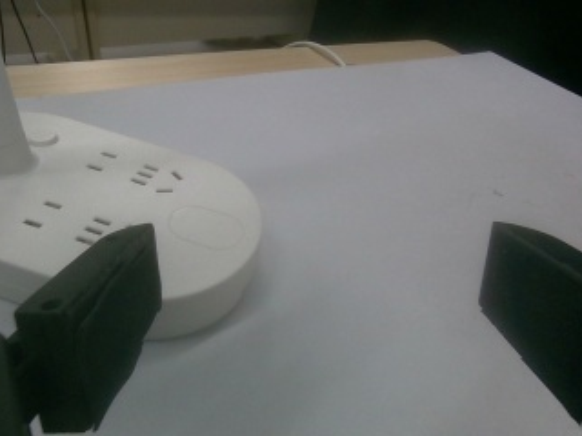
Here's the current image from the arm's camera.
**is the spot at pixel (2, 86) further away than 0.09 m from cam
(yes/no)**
yes

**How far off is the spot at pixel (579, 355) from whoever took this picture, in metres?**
0.070 m

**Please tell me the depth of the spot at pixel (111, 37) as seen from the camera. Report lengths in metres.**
1.285 m

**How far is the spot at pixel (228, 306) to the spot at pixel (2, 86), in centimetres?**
13.2 cm

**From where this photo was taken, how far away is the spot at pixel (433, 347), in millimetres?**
194 mm

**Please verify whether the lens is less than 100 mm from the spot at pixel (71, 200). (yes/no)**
no

